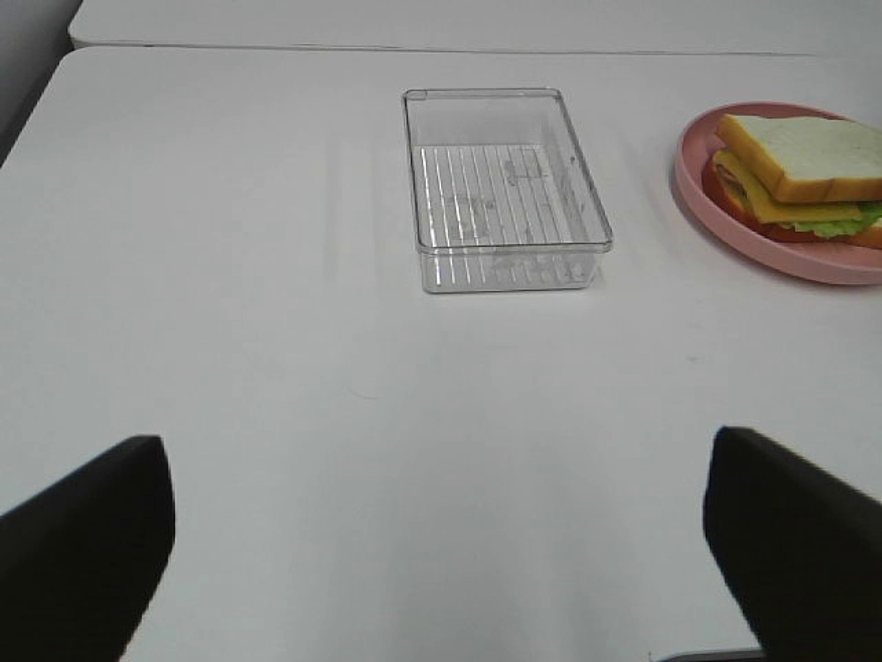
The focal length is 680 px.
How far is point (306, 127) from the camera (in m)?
0.600
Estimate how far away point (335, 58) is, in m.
0.676
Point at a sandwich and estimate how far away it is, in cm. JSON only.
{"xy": [805, 175], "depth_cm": 49.4}
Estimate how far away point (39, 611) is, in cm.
8.2
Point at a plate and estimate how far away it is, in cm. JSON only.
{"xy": [696, 188], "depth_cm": 53.2}
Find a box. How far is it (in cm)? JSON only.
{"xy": [505, 188], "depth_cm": 56.1}
